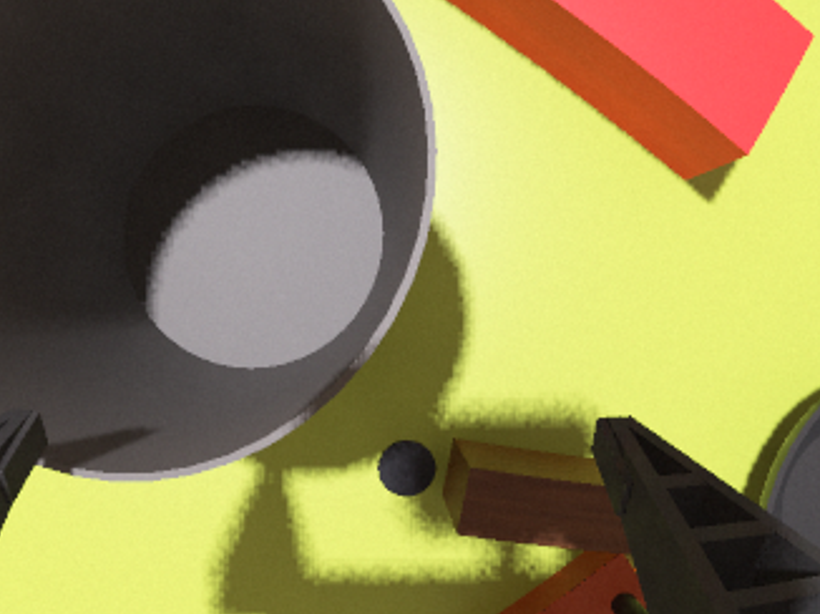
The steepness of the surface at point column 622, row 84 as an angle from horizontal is 90°.
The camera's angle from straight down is 3°.
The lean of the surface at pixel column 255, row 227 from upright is 90°.
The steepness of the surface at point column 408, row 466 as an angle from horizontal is 0°.
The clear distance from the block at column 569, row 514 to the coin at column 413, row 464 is 0.004 m.
